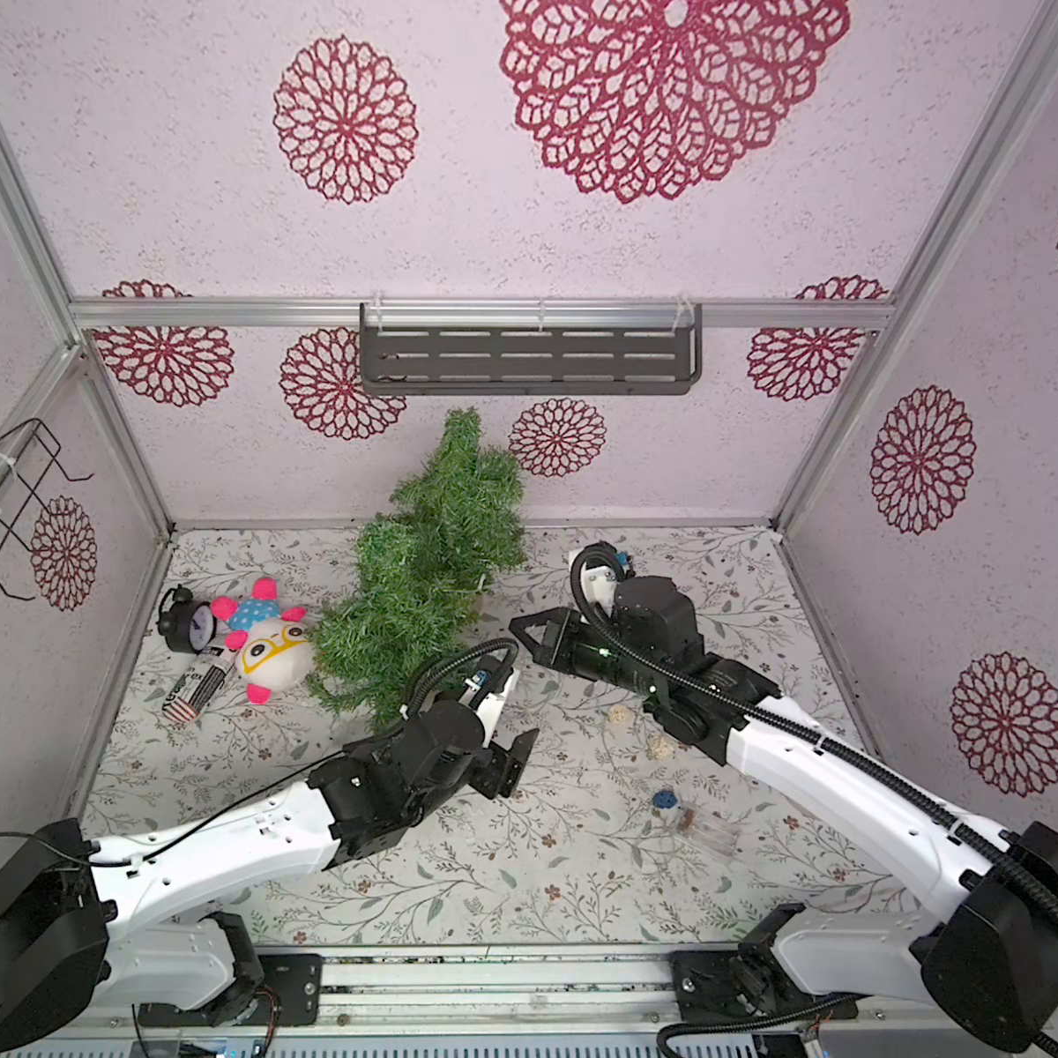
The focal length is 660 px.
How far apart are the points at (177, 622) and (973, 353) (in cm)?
115.7
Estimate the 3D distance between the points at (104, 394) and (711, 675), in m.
0.967
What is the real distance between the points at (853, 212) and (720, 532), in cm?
53.9
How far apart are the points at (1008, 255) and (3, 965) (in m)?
1.211
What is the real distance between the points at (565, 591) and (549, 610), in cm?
43.2
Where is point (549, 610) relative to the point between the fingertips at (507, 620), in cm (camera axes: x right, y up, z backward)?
4.2, 1.3, 5.0
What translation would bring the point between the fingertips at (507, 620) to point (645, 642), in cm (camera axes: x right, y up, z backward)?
11.1, -1.1, 16.8
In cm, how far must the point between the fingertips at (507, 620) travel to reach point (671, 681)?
22.1
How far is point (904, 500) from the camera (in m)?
0.976
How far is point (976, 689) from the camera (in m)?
0.844
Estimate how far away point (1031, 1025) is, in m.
0.407
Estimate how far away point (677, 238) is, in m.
0.888
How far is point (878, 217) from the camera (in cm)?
87.0
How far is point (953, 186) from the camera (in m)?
0.825
